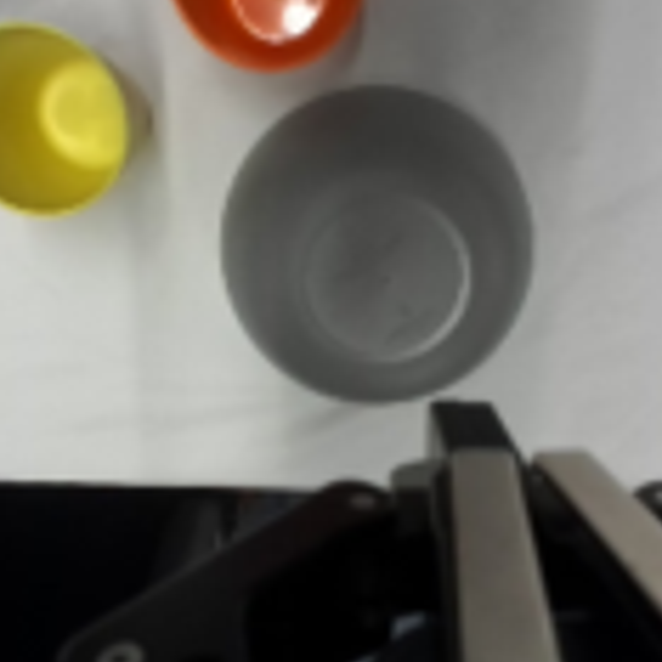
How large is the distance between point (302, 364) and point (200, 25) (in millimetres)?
165

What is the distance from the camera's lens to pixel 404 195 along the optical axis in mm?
326

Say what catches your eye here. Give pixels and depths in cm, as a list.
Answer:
- grey bowl [376, 246]: 32.9 cm
- yellow cup [42, 121]: 36.6 cm
- orange cup [268, 19]: 35.4 cm

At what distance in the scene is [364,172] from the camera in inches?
12.86

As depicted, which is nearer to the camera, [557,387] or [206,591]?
[206,591]

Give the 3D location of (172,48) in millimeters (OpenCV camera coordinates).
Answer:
(-82, -147, 360)

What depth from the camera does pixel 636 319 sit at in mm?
410

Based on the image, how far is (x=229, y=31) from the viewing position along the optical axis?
33.7 centimetres

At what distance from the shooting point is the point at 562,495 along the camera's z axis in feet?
0.35

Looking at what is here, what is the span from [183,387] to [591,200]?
26.3cm

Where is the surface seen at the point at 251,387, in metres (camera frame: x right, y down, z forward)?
(-0.049, 0.035, 0.420)

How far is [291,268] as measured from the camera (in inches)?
13.18

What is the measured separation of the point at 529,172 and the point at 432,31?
0.300 ft

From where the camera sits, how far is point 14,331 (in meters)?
0.41

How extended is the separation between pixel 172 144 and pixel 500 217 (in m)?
0.18

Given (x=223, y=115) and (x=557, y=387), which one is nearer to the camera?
(x=223, y=115)

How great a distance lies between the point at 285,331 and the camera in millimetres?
344
